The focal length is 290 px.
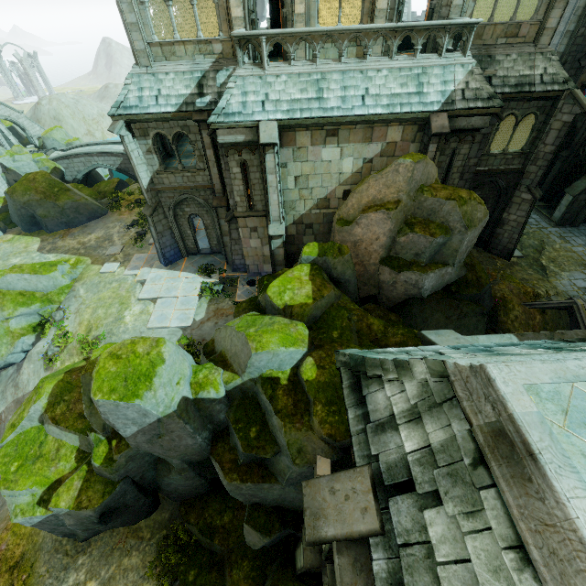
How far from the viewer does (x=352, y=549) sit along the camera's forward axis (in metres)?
3.58

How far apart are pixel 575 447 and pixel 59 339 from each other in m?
20.7

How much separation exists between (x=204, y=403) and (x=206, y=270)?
425 inches

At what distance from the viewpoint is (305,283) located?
11.3 m

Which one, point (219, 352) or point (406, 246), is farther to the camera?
point (406, 246)

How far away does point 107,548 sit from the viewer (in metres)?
11.8

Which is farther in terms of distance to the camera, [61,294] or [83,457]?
[61,294]

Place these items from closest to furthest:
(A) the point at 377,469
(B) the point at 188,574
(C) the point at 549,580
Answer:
(C) the point at 549,580
(A) the point at 377,469
(B) the point at 188,574

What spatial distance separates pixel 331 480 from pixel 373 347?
6.54m

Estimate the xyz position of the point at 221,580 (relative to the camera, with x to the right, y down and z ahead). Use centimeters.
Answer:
(-260, 1042, 1060)

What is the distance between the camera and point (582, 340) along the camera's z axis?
521 centimetres

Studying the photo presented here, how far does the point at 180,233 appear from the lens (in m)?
18.4

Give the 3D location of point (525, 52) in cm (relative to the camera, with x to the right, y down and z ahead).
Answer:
(1049, -1086, 1324)

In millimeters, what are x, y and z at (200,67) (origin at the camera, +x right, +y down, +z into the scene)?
(-4129, -10128, 13148)

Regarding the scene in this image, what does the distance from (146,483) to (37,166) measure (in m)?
40.3

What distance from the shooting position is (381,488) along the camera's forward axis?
12.0ft

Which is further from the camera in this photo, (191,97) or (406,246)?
(191,97)

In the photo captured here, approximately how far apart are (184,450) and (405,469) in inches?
310

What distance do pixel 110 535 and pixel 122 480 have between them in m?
5.42

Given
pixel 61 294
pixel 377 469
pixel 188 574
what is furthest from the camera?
pixel 61 294

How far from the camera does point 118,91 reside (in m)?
71.2

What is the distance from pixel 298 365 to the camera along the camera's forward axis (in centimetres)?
956

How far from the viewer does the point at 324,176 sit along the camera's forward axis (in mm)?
13781
